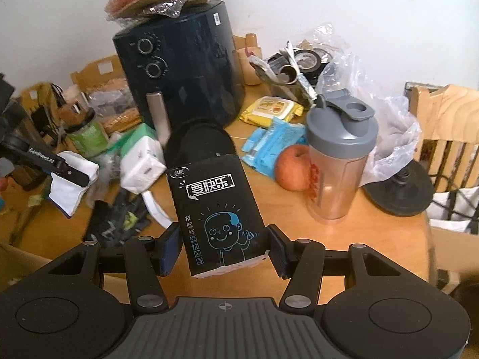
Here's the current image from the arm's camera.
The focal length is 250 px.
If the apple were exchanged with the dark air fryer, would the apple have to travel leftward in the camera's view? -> yes
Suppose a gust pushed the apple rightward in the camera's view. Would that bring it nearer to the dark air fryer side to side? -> no
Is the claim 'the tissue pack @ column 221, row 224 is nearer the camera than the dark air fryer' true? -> yes
